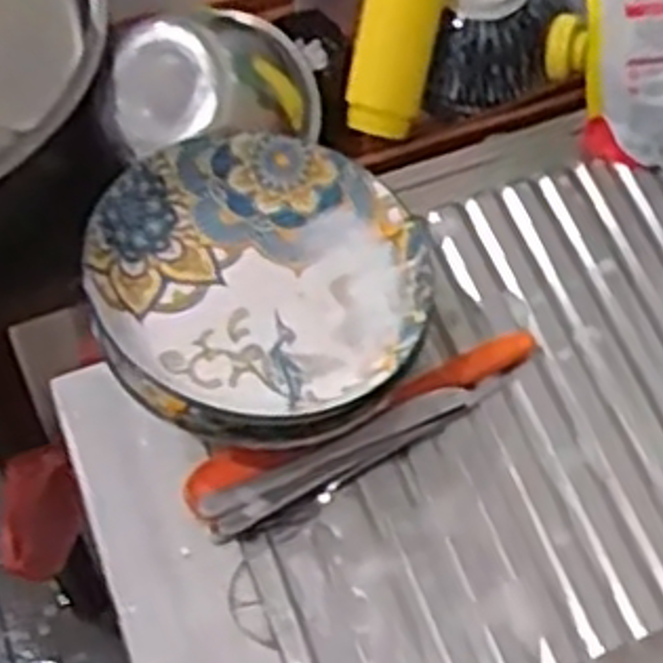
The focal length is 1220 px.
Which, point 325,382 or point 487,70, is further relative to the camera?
point 487,70

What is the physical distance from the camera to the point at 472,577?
0.79m

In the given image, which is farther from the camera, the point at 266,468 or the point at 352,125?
the point at 352,125

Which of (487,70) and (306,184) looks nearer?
(306,184)

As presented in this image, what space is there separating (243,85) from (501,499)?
1.224ft

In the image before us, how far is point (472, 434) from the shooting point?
85.9cm

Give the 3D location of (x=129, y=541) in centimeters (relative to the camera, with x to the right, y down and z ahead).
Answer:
(-13.2, 14.0, 82.5)

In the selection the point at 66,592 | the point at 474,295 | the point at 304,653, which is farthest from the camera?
the point at 66,592

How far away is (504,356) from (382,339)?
0.320 ft

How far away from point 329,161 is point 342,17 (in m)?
0.22

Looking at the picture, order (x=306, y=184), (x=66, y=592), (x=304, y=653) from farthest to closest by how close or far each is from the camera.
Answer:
(x=66, y=592) > (x=306, y=184) > (x=304, y=653)

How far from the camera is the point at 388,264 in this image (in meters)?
0.86

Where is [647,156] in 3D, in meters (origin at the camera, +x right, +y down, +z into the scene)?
(0.247, -0.138, 0.950)

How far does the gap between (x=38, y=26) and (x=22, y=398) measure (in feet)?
1.13

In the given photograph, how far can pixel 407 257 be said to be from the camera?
0.86 metres

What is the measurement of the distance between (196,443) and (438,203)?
28.8 centimetres

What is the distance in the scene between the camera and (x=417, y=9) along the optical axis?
0.97 metres

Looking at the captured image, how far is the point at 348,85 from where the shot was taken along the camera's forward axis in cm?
98.8

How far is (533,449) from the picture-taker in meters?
0.84

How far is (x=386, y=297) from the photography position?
2.789 ft

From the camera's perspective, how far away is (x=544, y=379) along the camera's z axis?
86.3 centimetres

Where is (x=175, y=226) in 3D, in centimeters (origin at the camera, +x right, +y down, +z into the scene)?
(-10.5, -7.1, 86.3)
